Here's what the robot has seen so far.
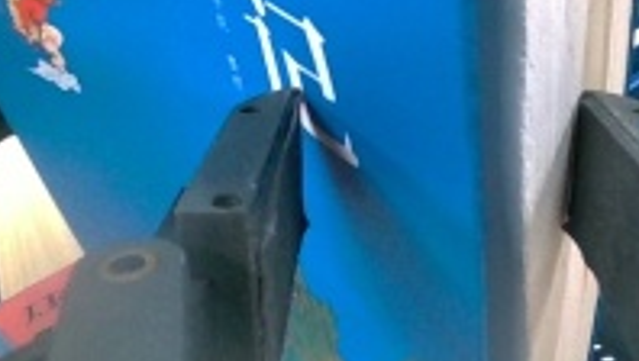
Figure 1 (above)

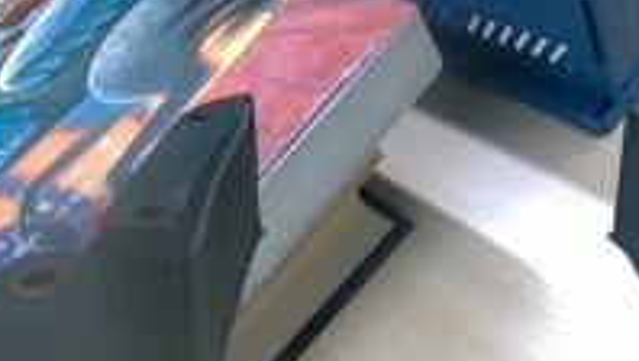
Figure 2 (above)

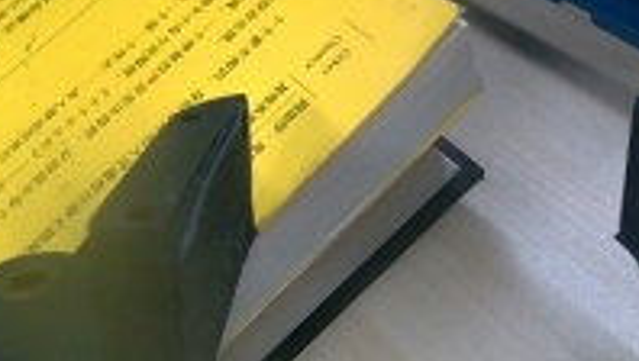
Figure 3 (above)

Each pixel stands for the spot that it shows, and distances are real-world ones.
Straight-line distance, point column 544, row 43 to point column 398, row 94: 7.6 centimetres.
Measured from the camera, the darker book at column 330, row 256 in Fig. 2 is 21.4 centimetres away.
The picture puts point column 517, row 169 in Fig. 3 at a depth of 16.3 centimetres.
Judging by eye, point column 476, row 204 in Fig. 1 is 7.9 centimetres from the camera.
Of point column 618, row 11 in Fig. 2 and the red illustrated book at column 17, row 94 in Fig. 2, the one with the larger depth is the red illustrated book at column 17, row 94 in Fig. 2.
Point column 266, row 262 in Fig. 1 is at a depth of 7.4 centimetres.
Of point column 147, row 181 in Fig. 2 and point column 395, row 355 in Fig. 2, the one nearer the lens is point column 147, row 181 in Fig. 2.
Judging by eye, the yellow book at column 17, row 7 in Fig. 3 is 16.6 centimetres from the camera.
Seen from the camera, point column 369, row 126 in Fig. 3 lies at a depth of 12.0 centimetres.
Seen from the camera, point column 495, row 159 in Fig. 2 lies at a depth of 20.7 centimetres.
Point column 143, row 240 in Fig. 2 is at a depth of 7.5 centimetres.
